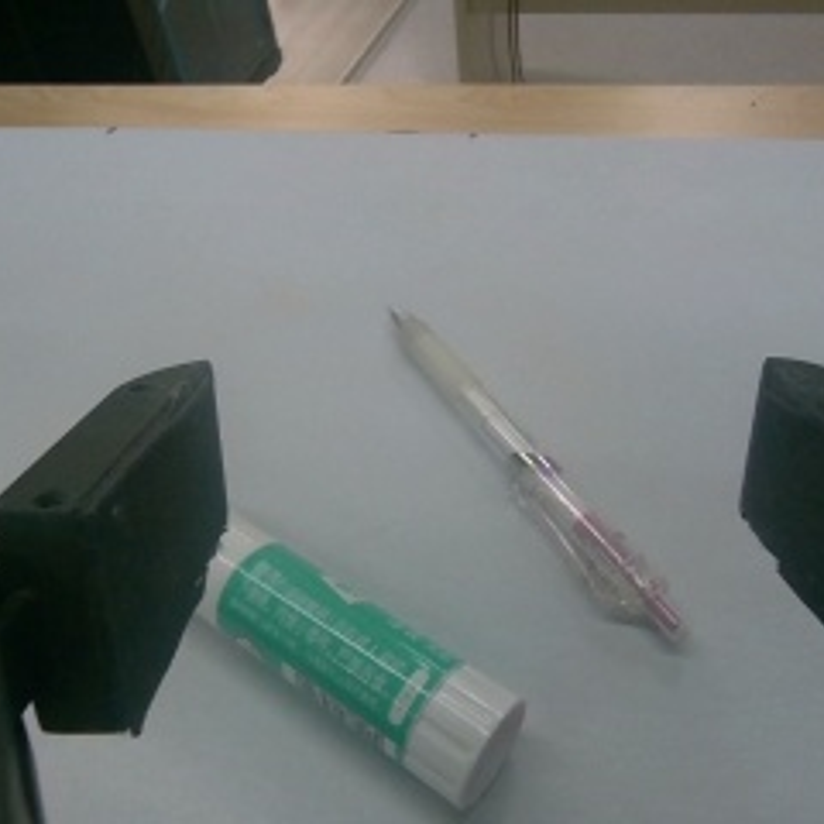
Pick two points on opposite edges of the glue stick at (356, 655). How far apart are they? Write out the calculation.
Real size ~ 2.4 cm
Edge pixels: (319, 705), (387, 614)
Size in the image = sqrt((387 - 319)**2 + (705 - 614)**2) = 114 px
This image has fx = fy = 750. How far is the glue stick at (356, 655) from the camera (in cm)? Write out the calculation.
Depth = focal length * real size / size in the image = 750 * 2.4 / 114 = 15.8 cm
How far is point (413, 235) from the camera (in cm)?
31.2
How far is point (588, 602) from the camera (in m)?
0.19
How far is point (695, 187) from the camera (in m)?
0.32
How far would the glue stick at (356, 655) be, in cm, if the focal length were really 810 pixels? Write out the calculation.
Depth = focal length * real size / size in the image = 810 * 2.4 / 114 = 17.1 cm
